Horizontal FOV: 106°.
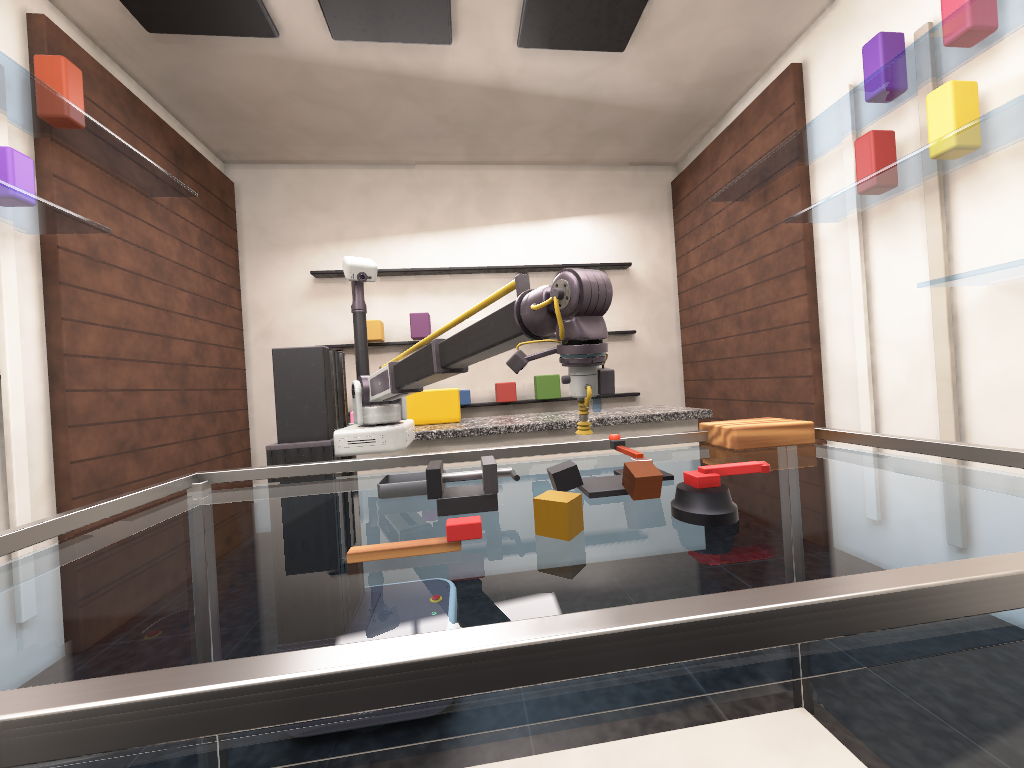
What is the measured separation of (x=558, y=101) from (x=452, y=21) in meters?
0.903

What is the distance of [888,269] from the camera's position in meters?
1.914

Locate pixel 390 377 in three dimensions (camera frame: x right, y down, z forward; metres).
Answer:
(-0.358, -0.019, 1.159)

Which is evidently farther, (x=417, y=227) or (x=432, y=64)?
(x=417, y=227)

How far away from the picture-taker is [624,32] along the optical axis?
216.3 centimetres

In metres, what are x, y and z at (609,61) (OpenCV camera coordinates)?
(0.595, -1.969, 2.398)

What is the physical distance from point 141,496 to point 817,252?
3.096 metres

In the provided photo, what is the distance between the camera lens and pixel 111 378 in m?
1.965

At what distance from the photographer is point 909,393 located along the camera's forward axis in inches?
73.12

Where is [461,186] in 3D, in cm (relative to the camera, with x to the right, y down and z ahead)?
(-43.8, -171.2, 340.4)

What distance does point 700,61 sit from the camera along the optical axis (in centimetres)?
244.3

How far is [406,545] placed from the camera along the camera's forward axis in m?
0.494

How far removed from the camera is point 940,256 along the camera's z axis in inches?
66.00

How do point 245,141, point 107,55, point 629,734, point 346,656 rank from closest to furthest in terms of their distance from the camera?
1. point 346,656
2. point 629,734
3. point 107,55
4. point 245,141

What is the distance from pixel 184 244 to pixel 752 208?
3.776 metres

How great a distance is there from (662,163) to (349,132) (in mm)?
2672

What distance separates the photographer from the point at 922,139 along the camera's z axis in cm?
171.4

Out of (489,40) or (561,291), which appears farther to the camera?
(489,40)

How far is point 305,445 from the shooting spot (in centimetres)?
129.2

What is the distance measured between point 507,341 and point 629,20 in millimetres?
2442

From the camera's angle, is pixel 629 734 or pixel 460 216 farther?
pixel 460 216

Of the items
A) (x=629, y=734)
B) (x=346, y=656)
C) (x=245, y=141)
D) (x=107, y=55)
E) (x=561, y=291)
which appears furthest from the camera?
(x=245, y=141)

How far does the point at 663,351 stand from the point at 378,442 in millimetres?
2973
